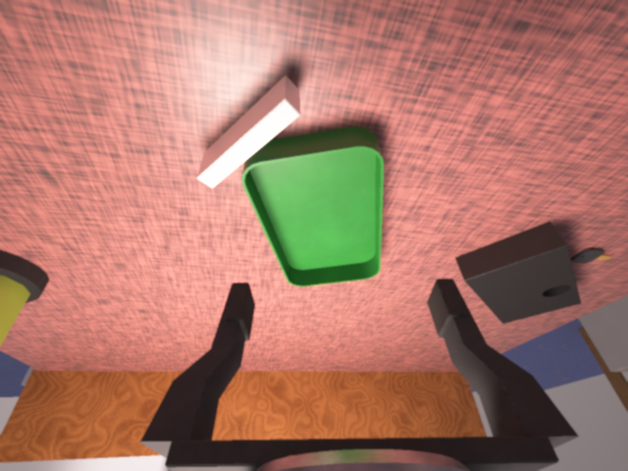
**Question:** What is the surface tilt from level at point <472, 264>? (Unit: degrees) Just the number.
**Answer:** 90

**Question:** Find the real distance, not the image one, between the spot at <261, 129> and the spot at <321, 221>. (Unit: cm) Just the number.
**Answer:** 12

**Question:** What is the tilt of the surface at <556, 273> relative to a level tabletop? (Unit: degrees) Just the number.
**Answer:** 0

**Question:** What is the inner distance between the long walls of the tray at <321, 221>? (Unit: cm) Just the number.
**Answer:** 9

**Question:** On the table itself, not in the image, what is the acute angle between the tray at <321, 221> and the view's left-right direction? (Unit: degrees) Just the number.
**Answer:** 81

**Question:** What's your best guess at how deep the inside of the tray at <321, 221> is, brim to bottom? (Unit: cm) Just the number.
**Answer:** 2

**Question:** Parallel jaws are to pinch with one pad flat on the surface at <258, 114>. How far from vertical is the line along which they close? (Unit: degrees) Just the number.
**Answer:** 90

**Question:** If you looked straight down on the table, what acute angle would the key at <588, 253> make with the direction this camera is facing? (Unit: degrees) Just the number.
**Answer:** 76

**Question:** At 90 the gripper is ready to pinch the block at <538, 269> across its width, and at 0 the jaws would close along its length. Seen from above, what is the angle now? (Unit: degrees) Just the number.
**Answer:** 52

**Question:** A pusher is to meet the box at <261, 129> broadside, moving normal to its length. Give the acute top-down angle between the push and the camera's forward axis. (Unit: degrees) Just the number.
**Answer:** 40

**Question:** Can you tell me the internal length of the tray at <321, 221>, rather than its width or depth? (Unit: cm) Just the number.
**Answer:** 17

